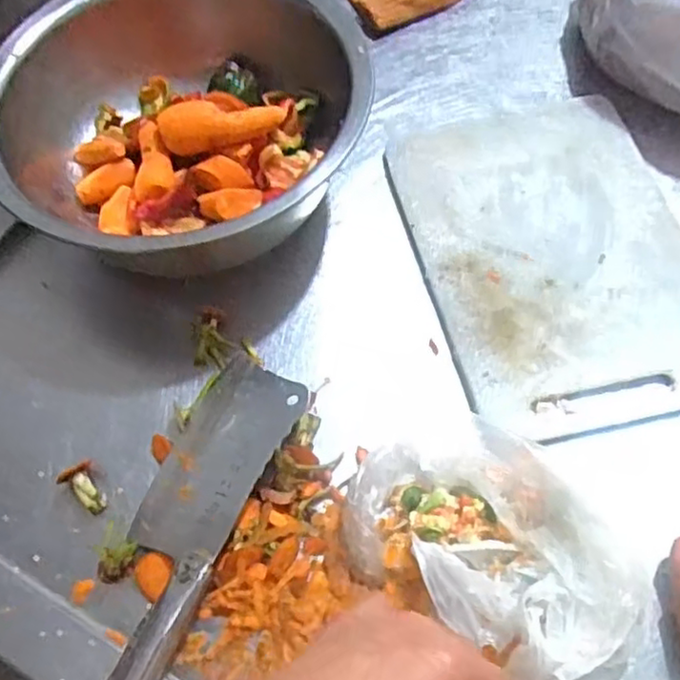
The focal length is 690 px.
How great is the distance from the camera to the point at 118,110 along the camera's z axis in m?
0.742

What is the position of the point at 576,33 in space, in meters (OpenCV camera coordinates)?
(0.254, -0.326, 0.777)

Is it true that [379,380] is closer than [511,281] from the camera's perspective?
No

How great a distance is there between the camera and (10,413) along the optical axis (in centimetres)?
58.7

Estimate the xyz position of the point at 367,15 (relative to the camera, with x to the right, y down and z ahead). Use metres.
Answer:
(0.030, -0.352, 0.789)

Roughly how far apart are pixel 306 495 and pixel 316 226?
0.270m

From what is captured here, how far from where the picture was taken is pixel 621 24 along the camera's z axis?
0.694 metres

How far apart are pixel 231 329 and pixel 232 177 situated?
5.79 inches

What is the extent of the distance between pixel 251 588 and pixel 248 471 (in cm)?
8.8

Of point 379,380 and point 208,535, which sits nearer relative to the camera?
point 208,535

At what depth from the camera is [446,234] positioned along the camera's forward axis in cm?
65.0

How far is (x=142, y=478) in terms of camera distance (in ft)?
1.831

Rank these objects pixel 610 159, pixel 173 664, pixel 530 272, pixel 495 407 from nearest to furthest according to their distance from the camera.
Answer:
pixel 173 664
pixel 495 407
pixel 530 272
pixel 610 159

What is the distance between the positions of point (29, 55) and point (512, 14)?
0.517 m

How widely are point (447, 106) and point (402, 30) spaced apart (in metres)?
0.127

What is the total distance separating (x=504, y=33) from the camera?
799mm

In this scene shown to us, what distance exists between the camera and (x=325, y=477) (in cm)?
54.5

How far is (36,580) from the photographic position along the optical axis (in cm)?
51.0

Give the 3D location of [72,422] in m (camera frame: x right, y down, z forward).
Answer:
(-0.234, 0.072, 0.588)

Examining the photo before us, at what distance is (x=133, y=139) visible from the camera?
2.255 ft

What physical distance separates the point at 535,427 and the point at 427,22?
1.645 feet

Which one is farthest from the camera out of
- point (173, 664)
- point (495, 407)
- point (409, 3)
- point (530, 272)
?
point (409, 3)

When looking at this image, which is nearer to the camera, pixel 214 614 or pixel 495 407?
pixel 214 614
